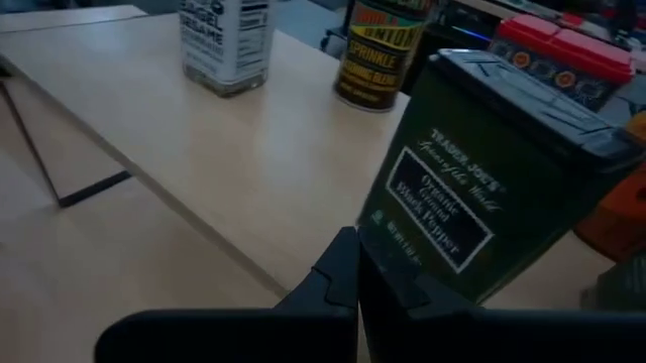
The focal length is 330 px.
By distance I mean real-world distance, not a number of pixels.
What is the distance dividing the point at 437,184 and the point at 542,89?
4.1 cm

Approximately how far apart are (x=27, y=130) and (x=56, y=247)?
0.168 m

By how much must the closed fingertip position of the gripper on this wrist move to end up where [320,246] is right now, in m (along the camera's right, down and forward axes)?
(-0.013, 0.008, 0.028)

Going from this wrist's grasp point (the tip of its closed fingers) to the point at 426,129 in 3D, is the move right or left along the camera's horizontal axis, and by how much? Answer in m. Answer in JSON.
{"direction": "right", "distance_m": 0.022}

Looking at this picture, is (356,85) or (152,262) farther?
(152,262)

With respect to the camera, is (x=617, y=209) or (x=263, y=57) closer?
(x=617, y=209)

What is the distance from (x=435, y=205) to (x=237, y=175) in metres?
0.092

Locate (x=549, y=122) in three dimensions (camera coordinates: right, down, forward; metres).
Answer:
(0.056, -0.015, 0.081)

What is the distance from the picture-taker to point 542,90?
0.095 metres

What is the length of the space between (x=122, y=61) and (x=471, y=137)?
0.217 meters

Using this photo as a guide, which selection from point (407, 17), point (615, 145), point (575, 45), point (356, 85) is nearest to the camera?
point (615, 145)

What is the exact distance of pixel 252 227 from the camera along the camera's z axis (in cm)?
13.7

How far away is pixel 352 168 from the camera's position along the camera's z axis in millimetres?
179

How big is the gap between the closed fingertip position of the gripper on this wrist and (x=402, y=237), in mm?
23

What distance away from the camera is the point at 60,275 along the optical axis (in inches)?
9.65

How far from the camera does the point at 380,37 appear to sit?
0.199 meters

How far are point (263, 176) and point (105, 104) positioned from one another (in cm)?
9.7

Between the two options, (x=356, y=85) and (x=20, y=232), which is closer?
(x=356, y=85)

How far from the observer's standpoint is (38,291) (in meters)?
0.234

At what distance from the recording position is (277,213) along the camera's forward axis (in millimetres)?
145

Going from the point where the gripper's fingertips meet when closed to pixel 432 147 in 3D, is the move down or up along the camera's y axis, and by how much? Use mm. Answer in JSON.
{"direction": "up", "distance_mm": 30}

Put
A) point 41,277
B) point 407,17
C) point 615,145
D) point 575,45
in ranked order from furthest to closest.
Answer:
point 41,277
point 407,17
point 575,45
point 615,145

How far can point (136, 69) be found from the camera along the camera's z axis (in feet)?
0.674

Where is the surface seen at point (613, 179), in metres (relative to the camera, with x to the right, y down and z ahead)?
(0.068, -0.001, 0.077)

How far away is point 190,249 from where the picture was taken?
287 mm

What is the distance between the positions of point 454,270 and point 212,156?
121 millimetres

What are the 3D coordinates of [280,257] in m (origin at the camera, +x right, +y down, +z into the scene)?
(-0.018, 0.030, 0.129)
